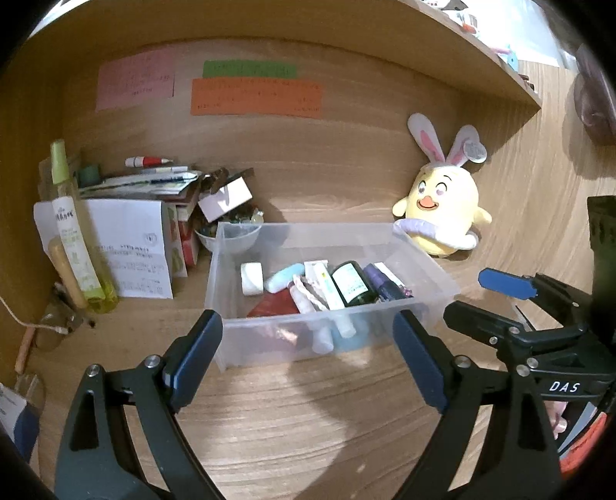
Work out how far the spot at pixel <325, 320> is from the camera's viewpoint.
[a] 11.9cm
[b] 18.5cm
b
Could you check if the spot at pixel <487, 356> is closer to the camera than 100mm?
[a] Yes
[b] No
b
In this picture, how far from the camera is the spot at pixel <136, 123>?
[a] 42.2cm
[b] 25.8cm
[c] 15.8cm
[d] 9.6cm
b
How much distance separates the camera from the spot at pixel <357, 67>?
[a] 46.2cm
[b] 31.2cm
b
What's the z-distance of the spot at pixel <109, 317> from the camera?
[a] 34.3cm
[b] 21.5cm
b
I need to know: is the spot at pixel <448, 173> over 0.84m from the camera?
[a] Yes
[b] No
b
